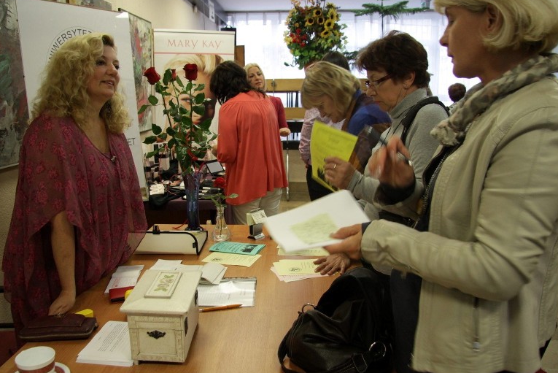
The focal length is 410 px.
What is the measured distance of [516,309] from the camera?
31.4 inches

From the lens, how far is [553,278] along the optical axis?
2.72 feet

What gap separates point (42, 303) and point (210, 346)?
765 millimetres

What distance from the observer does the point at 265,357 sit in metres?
1.17

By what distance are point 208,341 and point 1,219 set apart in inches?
59.4

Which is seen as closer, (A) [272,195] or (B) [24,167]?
(B) [24,167]

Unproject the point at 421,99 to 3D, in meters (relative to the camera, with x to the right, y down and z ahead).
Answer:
(0.52, -0.31, 1.52)

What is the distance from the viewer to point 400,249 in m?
0.81

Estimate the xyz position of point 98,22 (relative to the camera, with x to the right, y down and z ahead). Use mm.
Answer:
(-1070, -974, 2436)

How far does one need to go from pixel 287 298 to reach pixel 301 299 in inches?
2.1

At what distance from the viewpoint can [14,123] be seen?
2.09m

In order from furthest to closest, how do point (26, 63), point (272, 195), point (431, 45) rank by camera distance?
point (431, 45)
point (272, 195)
point (26, 63)

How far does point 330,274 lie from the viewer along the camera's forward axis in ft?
5.09

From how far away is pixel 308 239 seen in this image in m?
0.92

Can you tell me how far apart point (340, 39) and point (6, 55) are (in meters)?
2.93

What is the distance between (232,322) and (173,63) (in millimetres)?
3531

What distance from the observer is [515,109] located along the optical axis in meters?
0.74

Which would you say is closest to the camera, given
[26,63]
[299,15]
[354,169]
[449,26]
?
[449,26]

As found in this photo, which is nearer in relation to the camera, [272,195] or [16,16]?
[16,16]

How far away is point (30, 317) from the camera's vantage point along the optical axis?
157cm

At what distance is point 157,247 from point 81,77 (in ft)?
2.61

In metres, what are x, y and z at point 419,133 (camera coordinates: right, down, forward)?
(0.47, -0.18, 1.41)

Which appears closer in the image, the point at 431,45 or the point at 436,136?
the point at 436,136
